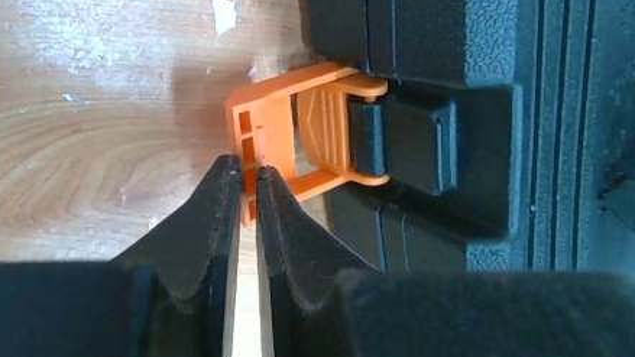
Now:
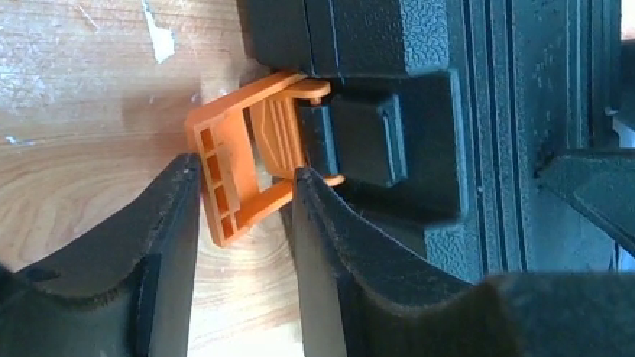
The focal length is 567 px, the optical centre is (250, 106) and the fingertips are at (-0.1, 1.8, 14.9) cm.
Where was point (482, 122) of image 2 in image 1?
[544, 139]
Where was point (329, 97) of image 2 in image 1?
[383, 97]
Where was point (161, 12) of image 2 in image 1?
out of view
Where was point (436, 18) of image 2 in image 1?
[504, 29]
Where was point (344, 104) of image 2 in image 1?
[398, 106]
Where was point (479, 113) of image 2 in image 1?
[542, 130]
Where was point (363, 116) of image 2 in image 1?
[416, 120]
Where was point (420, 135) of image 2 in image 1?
[474, 146]
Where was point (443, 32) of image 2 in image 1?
[510, 45]
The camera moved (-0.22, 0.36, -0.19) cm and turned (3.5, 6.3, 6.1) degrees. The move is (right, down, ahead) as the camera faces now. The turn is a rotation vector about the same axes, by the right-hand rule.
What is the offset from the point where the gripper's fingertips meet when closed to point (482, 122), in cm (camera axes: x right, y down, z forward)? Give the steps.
In image 1: (544, 139)
Lens distortion: too large to triangulate
Depth by eye: about 15.3 cm
Right of the camera = (x - centre x) * depth / focal length = (482 - 250) * 15.3 / 567 = 6.3 cm
Down from the camera = (y - centre y) * depth / focal length = (122 - 106) * 15.3 / 567 = 0.4 cm
Offset = (right, down, depth) - fingertips = (6.3, 0.4, 15.3) - (-0.1, 1.8, 14.9) = (6.4, -1.4, 0.4) cm
Would the fingertips close on that exact spot? no
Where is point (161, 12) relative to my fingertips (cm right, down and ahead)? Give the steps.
In image 1: out of view, so can't triangulate
Depth by eye: about 15.8 cm
Right of the camera = (x - centre x) * depth / focal length = (161 - 250) * 15.8 / 567 = -2.5 cm
Down from the camera = (y - centre y) * depth / focal length = (12 - 106) * 15.8 / 567 = -2.6 cm
Offset = (right, down, depth) - fingertips = (-2.5, -2.6, 15.8) - (-0.1, 1.8, 14.9) = (-2.4, -4.4, 0.9) cm
Would the fingertips close on that exact spot? no
